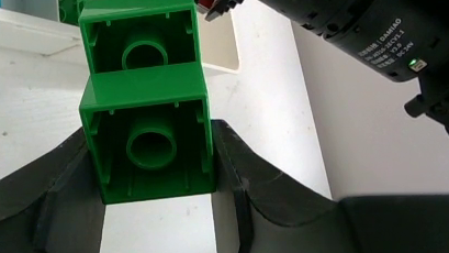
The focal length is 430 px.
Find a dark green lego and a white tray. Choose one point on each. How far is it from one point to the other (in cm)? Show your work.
Dark green lego: at (145, 114), depth ≈ 12.4 cm
White tray: at (25, 24), depth ≈ 23.0 cm
Gap across the image ≈ 8.4 cm
Depth gap = 23.0 - 12.4 = 10.6 cm
Distance = √(gap across the image² + depth gap²) = √(8.4² + 10.6²) = 13.5 cm
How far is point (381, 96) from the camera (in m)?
0.77
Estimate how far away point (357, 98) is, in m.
0.79
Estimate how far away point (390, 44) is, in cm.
22.0
